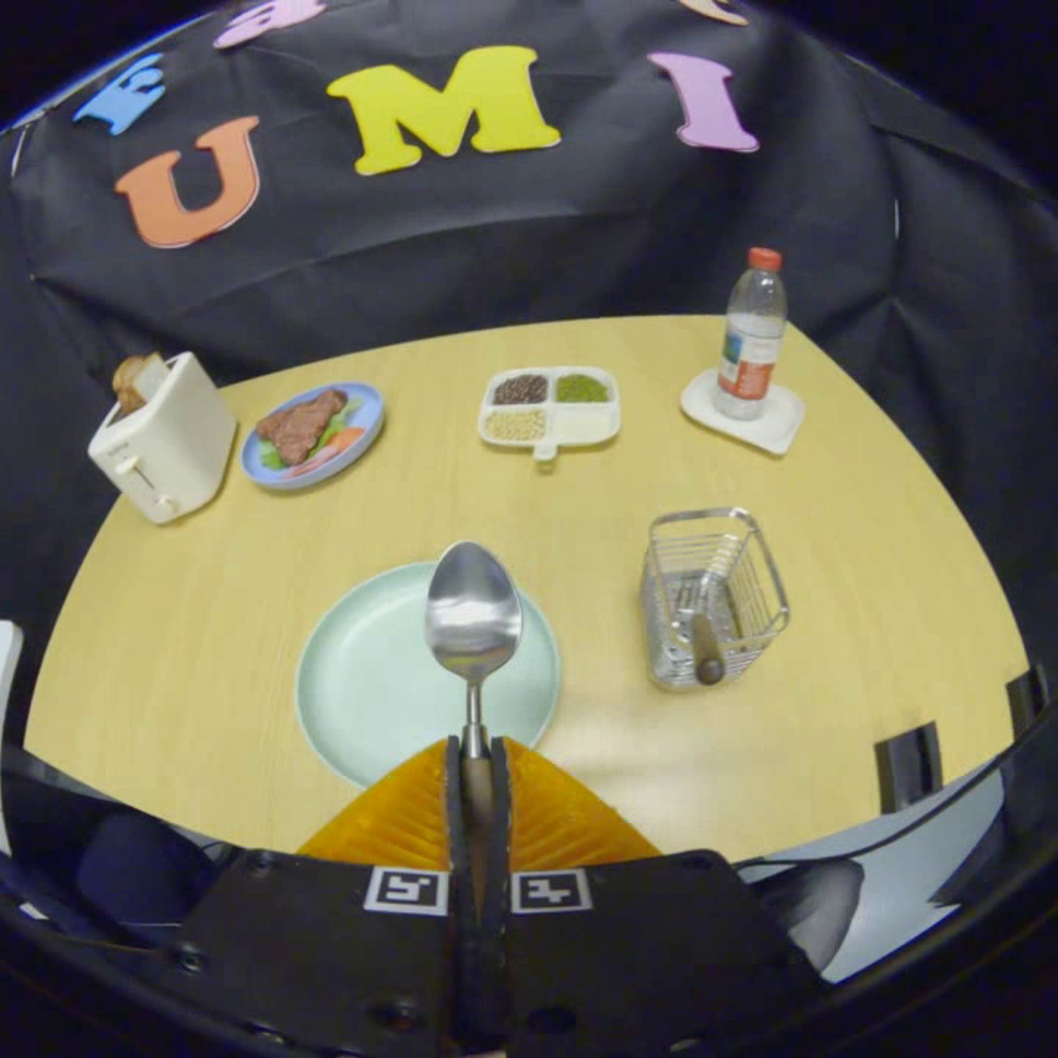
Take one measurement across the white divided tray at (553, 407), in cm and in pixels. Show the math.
True span ≈ 16.0 cm
Opposite edges: (478, 414), (620, 414)
Apparent span = 620 - 478 = 142 px
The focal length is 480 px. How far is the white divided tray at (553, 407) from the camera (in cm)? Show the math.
Depth = focal length · true span / apparent span = 480 · 16.0 / 142 = 54.1 cm
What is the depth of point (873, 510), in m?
0.364
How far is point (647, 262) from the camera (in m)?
0.690
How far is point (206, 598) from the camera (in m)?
0.425
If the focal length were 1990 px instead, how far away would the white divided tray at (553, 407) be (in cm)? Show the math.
Depth = focal length · true span / apparent span = 1990 · 16.0 / 142 = 224.2 cm
